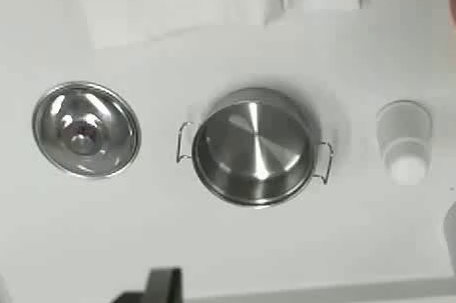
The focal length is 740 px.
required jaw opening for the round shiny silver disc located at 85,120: 0.09 metres
